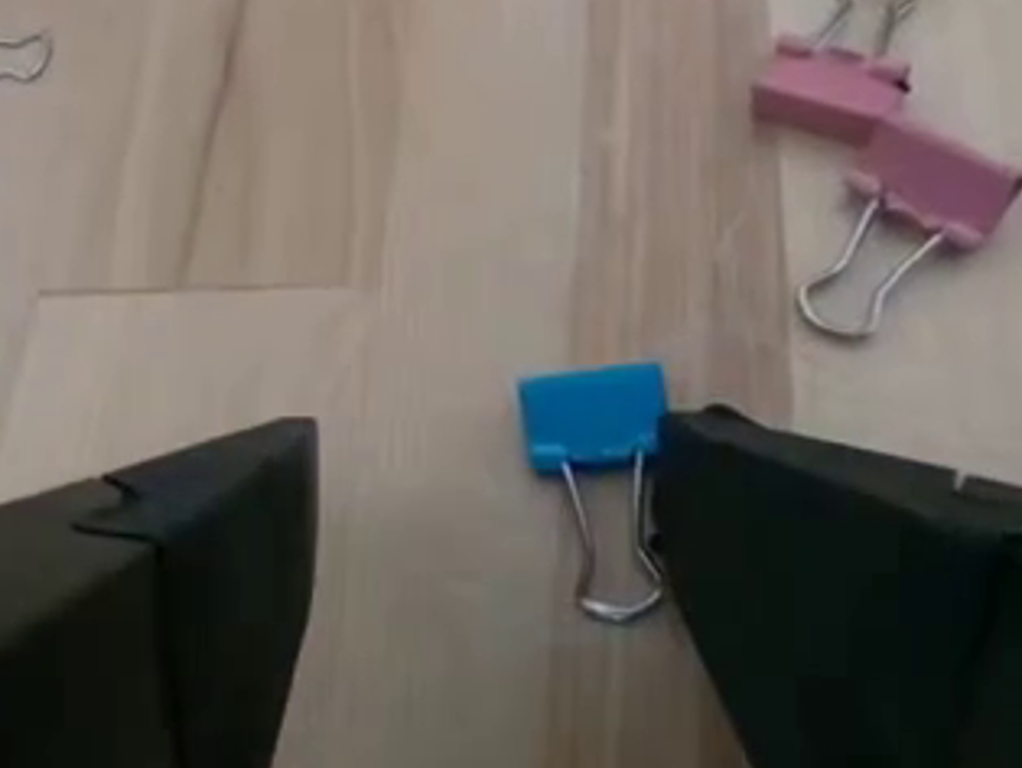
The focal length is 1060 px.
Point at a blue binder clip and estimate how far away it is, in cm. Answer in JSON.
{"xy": [590, 408], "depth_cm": 10.6}
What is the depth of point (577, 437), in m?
0.106
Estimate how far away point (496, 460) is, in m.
0.109
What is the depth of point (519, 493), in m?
0.107
